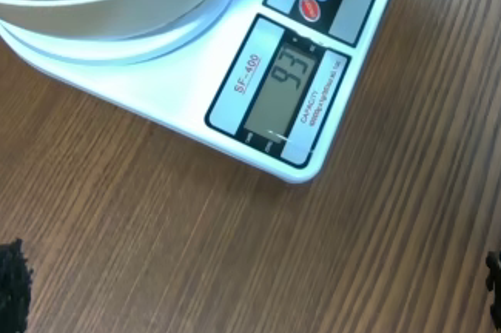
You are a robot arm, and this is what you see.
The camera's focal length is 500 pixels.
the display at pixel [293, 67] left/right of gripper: right
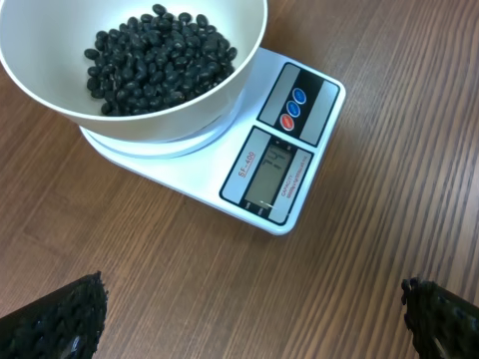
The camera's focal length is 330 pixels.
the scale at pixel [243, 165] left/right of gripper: left
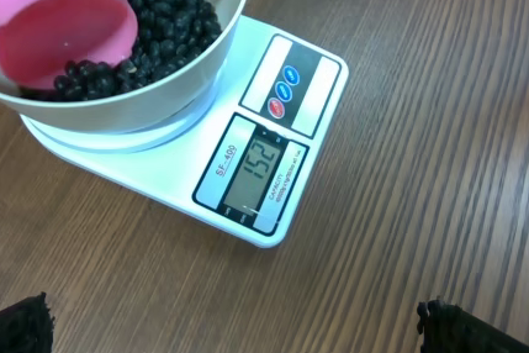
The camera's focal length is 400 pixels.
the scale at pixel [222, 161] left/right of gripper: left
